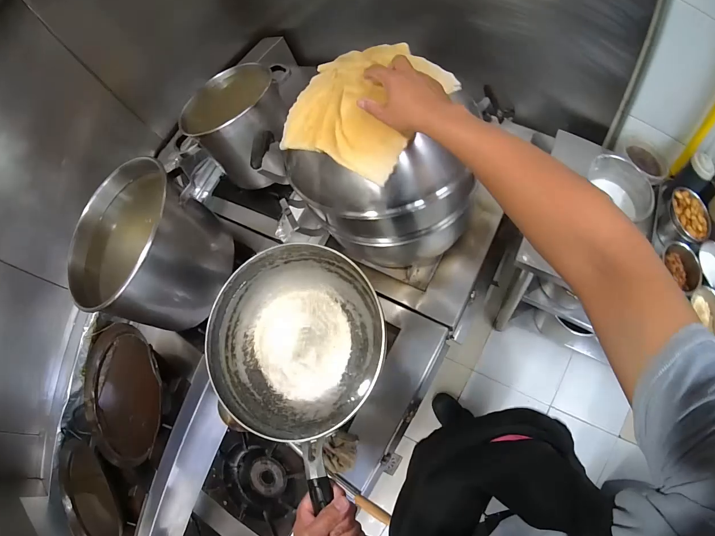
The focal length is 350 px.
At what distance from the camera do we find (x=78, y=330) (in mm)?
797

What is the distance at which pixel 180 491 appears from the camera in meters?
0.778

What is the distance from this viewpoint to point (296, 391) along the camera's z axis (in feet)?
1.597

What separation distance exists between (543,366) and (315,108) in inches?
48.70

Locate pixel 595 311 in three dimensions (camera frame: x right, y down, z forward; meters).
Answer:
(0.206, 0.033, 0.251)

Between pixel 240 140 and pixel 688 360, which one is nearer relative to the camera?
pixel 688 360

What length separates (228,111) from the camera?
74.3cm

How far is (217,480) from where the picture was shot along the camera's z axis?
0.789m

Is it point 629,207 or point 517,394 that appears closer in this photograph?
point 629,207

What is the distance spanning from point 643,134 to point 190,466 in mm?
1505

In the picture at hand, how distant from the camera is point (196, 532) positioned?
2.428ft

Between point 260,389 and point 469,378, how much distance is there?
3.544ft

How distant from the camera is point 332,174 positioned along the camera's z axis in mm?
645

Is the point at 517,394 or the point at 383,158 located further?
the point at 517,394

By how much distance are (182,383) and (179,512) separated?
0.440 m

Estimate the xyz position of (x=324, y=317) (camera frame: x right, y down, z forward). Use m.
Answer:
(-0.050, 0.075, 0.522)

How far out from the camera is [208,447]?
0.810m

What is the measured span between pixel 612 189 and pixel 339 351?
2.413 ft

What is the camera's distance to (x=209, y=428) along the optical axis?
0.821 metres

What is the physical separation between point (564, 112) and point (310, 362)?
94.0cm

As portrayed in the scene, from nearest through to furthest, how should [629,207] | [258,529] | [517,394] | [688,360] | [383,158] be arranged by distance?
[688,360] < [383,158] < [629,207] < [258,529] < [517,394]

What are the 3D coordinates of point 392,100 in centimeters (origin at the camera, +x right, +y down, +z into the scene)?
(4.3, -22.1, 42.1)

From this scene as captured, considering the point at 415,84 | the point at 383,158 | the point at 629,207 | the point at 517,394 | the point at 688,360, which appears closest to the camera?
the point at 688,360
